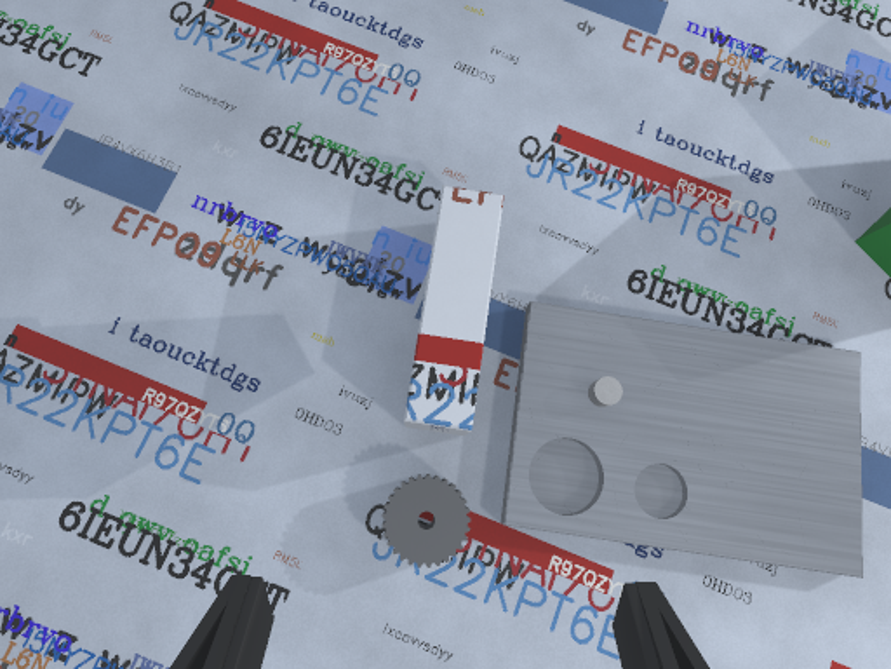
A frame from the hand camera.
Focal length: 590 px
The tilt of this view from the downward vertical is 13 deg.
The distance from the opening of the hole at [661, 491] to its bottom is 0.004 metres.
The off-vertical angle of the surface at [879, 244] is 0 deg.
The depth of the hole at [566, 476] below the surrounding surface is 0.006 metres.
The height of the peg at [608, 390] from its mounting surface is 0.008 metres.
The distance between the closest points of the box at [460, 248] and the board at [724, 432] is 0.017 metres.
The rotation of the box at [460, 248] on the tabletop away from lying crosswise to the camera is 82 deg.
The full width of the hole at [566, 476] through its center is 0.027 metres.
